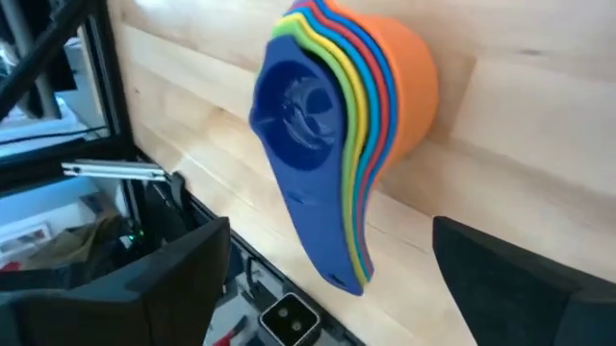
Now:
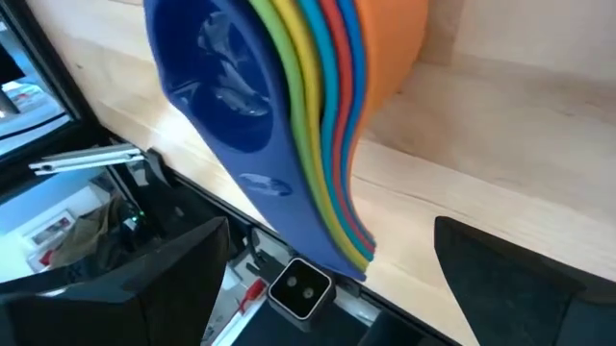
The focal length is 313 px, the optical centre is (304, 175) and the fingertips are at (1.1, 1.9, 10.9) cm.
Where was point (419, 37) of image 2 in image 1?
[430, 117]
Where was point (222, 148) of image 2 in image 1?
[281, 165]
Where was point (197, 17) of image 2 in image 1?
[292, 78]
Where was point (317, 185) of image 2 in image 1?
[347, 201]
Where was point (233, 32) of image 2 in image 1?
[313, 92]
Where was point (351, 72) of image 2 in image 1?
[387, 125]
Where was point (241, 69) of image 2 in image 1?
[309, 116]
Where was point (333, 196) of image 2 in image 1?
[354, 214]
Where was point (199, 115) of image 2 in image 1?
[270, 141]
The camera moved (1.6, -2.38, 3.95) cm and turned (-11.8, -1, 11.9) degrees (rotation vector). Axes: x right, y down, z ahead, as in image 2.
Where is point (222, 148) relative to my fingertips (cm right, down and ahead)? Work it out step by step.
Same point in image 1: (281, 165)
Lens distortion: small
With the camera's turn undone = (281, 165) rotated by (11.8, 1, -11.9) degrees = (278, 104)
Shift in x = 278 - 222 = 56 px
Pixels from centre = 278 - 304 = -26 px
Depth = (focal length * move right - pixels from centre * move ahead) / shift = (313 * 1.6 - (-26) * 3.95) / 56 = (500.8 - (-102.7)) / 56 = 603.5 / 56 = 10.8 cm
Right of the camera = (x - centre x) * depth / focal length = (222 - 304) * 10.8 / 313 = -2.8 cm
Down from the camera = (y - centre y) * depth / focal length = (148 - 175) * 10.8 / 313 = -0.9 cm
Offset = (right, down, depth) - fingertips = (-2.8, -0.9, 10.8) - (1.1, 1.9, 10.9) = (-3.9, -2.8, -0.1) cm
Between the fingers? no
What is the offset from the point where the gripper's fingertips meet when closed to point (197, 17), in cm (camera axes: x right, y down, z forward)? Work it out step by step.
Same point in image 1: (292, 78)
Lens distortion: small
With the camera's turn undone = (292, 78) rotated by (11.8, 1, -11.9) degrees = (268, 7)
Shift in x = 268 - 197 = 71 px
Pixels from centre = 268 - 304 = -36 px
Depth = (focal length * move right - pixels from centre * move ahead) / shift = (313 * 1.6 - (-36) * 3.95) / 71 = (500.8 - (-142.2)) / 71 = 643 / 71 = 9.1 cm
Right of the camera = (x - centre x) * depth / focal length = (197 - 304) * 9.1 / 313 = -3.1 cm
Down from the camera = (y - centre y) * depth / focal length = (17 - 175) * 9.1 / 313 = -4.6 cm
Offset = (right, down, depth) - fingertips = (-3.1, -4.6, 9.1) - (1.1, 1.9, 10.9) = (-4.2, -6.5, -1.8) cm
Between the fingers? no
